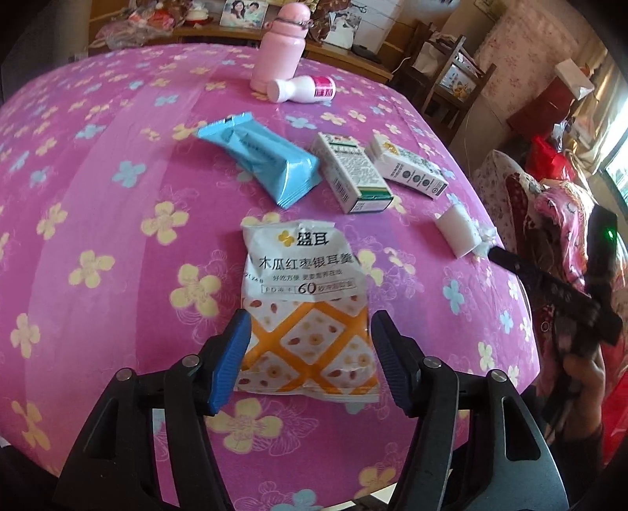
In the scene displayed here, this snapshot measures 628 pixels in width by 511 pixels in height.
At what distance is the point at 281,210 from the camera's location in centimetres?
20.8

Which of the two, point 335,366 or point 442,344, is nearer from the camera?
point 335,366

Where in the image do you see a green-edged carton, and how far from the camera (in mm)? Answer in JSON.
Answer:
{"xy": [351, 173], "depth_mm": 225}

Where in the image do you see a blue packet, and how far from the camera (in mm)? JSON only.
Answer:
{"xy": [263, 157], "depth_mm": 205}

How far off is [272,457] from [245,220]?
176mm

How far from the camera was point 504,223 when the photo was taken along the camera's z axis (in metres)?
0.736

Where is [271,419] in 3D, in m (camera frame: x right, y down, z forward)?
(-0.024, 0.100, 0.124)

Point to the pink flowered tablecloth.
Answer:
(98, 197)

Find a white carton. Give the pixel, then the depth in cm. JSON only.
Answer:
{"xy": [408, 167], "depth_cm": 26.8}

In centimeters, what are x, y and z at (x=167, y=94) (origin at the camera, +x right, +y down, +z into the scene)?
(-21.7, -24.5, 25.4)

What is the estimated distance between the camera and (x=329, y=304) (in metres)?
0.151

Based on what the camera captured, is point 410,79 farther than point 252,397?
Yes

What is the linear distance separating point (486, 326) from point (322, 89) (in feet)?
1.342

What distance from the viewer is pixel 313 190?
233 millimetres

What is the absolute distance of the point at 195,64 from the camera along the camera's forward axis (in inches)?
13.22

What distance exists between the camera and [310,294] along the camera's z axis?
15.6 cm

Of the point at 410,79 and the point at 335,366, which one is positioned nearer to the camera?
the point at 335,366

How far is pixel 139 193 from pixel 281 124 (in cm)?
20.0

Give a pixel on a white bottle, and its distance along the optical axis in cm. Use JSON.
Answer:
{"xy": [302, 89], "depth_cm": 30.4}

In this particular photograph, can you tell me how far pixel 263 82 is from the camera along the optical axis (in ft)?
0.990

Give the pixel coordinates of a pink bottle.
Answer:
(281,43)

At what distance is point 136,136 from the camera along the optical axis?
196 mm

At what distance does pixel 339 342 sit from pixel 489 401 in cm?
9.2
